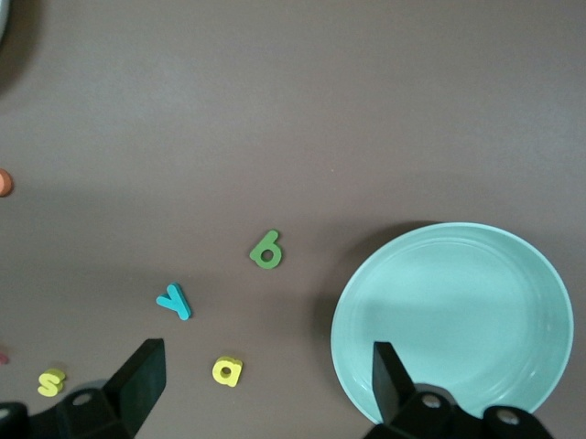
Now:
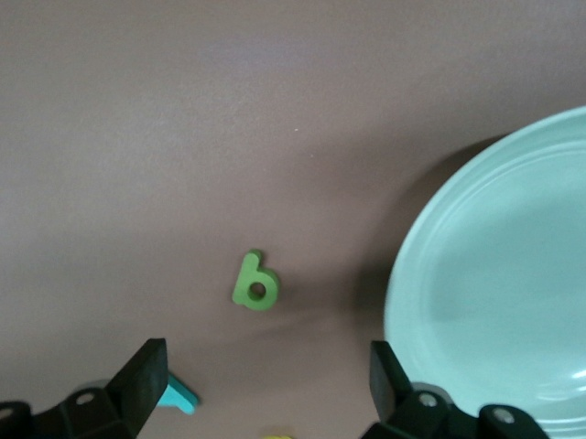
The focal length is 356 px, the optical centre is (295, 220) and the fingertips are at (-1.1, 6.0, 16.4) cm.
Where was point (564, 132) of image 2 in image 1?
[471, 233]
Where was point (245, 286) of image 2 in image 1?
[261, 249]
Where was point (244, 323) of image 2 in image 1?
[248, 272]
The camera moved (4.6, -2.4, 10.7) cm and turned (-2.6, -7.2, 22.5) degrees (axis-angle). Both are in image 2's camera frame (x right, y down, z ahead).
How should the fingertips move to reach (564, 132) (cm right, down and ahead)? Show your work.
Match in image 1: (471, 233)
Lens distortion: small
With the camera's turn undone = (471, 233) rotated by (2.6, 7.2, -22.5) degrees = (518, 135)
Parallax in x = 518 - 564 = -46 px
Pixels from centre = 518 - 295 = 223 px
Depth = (focal length · move right - pixels from centre · move ahead) / parallax = (356 · 4.6 - 223 · 10.7) / (-46) = (1637.6 - 2386.1) / (-46) = -748.5 / (-46) = 16.3 cm
Right of the camera ≈ 12.5 cm
Down from the camera ≈ -4.1 cm
From the fingertips = (right, down, depth) - fingertips = (12.5, -4.1, 16.3) - (-1.1, 6.0, 16.4) = (13.6, -10.1, -0.1) cm
Between the fingers? no
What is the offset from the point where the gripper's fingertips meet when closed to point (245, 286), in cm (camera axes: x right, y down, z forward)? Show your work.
Match in image 1: (261, 249)
Lens distortion: small
With the camera's turn undone = (261, 249) rotated by (2.6, 7.2, -22.5) degrees = (315, 235)
Parallax in x = 315 - 245 = 70 px
Pixels from centre = 315 - 295 = 20 px
Depth = (focal length · move right - pixels from centre · move ahead) / parallax = (356 · 4.6 - 20 · 10.7) / 70 = (1637.6 - 214) / 70 = 1423.6 / 70 = 20.3 cm
Right of the camera = (x - centre x) · depth / focal length = (245 - 295) · 20.3 / 356 = -2.9 cm
Down from the camera = (y - centre y) · depth / focal length = (286 - 220) · 20.3 / 356 = 3.8 cm
From the fingertips = (right, down, depth) - fingertips = (-2.9, 3.8, 20.3) - (-1.1, 6.0, 16.4) = (-1.8, -2.2, 3.9) cm
Between the fingers? no
